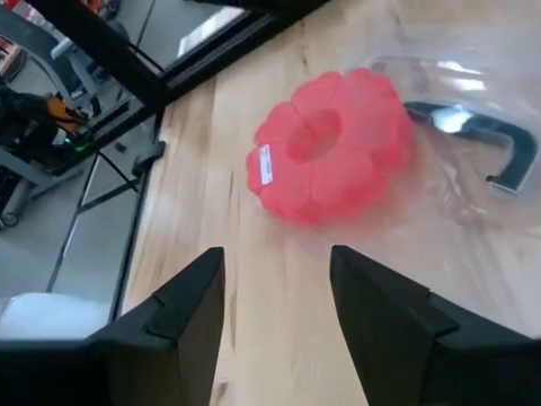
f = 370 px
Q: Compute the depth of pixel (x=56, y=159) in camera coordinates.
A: 62.0 cm
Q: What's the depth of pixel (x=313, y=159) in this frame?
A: 28.3 cm
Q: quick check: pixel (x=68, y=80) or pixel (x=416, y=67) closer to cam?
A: pixel (x=416, y=67)
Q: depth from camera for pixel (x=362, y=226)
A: 25.2 cm
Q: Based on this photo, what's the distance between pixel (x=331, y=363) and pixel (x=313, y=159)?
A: 14.3 cm
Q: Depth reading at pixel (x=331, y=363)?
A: 21.6 cm
